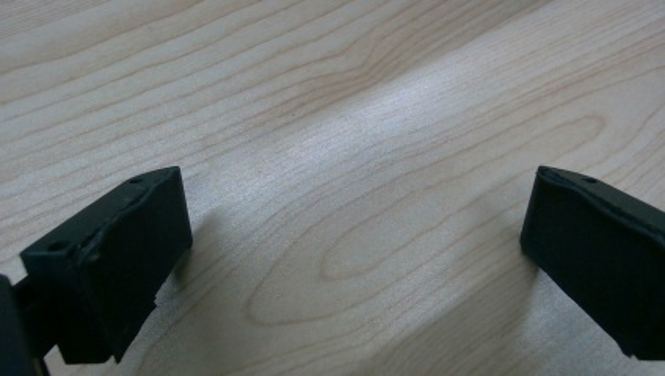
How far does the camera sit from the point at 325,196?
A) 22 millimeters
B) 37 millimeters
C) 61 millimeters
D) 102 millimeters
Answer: D) 102 millimeters
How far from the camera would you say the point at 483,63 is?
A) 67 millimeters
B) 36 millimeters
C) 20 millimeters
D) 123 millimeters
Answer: D) 123 millimeters
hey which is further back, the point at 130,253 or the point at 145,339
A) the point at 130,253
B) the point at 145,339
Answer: B) the point at 145,339
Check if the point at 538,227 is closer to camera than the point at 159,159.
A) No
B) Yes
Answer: B) Yes
